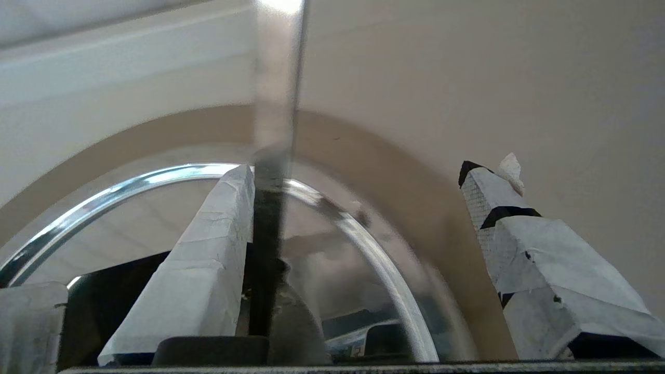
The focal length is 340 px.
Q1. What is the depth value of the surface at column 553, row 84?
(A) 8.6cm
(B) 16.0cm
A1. (B)

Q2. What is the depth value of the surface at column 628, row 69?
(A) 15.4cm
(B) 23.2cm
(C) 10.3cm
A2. (A)

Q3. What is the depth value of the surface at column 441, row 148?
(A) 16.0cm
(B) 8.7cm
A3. (A)

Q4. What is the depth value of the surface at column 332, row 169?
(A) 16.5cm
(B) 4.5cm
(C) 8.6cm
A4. (A)

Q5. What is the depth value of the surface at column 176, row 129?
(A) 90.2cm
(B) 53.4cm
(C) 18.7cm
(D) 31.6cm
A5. (C)

